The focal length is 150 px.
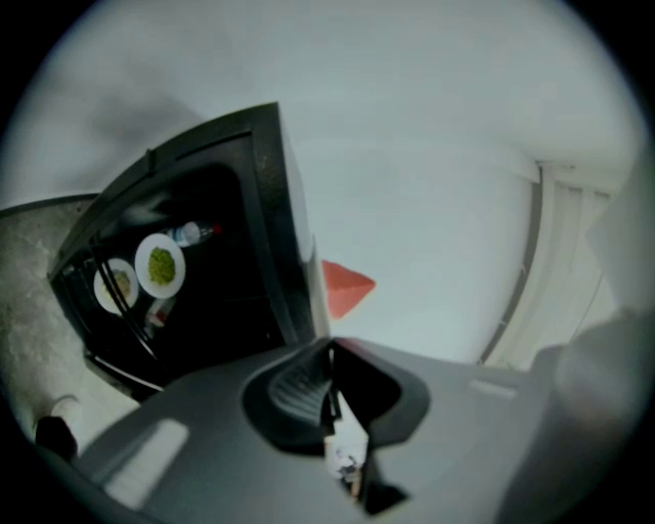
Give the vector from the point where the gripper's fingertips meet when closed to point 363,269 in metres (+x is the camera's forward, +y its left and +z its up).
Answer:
(0.482, -0.129, 0.024)

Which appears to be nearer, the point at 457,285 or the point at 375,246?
the point at 375,246

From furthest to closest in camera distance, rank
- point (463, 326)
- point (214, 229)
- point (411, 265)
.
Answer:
point (463, 326) > point (411, 265) > point (214, 229)

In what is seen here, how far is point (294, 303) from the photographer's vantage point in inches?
4.99

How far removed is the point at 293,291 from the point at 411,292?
0.698 m

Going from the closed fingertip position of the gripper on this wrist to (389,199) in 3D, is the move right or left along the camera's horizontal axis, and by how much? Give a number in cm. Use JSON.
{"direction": "right", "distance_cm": 20.6}

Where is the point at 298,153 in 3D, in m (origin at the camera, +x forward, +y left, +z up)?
(0.414, 0.095, 0.339)

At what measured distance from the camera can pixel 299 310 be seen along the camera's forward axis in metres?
0.130

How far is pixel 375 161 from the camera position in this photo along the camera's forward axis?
0.447 metres

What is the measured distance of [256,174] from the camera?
0.089 meters

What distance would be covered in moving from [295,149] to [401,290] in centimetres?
68.8

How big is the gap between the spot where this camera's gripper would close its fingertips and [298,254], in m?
0.067

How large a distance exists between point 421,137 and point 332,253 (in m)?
0.551

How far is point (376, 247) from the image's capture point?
1.850 ft

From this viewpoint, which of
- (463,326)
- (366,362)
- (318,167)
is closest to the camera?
(366,362)

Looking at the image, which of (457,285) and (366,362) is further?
(457,285)

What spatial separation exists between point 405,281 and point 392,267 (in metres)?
0.110

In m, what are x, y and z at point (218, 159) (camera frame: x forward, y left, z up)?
(0.081, 0.076, 0.071)

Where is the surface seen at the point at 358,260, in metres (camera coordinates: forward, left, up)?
(0.576, -0.113, 0.006)

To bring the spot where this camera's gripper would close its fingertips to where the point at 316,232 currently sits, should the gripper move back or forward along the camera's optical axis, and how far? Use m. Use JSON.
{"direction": "forward", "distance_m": 0.409}

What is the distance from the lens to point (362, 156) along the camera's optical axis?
0.438 meters

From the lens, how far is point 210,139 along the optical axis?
7.4 centimetres

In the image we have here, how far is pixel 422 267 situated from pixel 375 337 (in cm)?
42.4

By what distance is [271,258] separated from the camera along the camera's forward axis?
11.0 cm

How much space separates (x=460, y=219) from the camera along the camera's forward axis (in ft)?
1.855

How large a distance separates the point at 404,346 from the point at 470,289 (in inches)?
21.14

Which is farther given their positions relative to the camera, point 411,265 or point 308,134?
point 411,265
